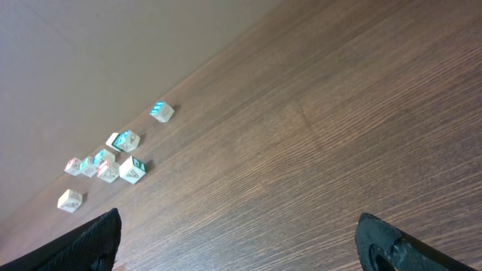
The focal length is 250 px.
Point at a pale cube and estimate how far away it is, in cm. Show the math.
Position in the image: (69, 202)
Edge pixels: (61, 196), (79, 205)
Span in pixels = sqrt((79 - 61)**2 + (205 - 196)**2) = 20 px
True span ~ 4.1 cm
Distance = focal length * true span / span in pixels = 250 * 4.1 / 20 = 51.2 cm
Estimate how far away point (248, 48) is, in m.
0.471
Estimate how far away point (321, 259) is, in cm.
19.3
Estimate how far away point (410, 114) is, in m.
0.218
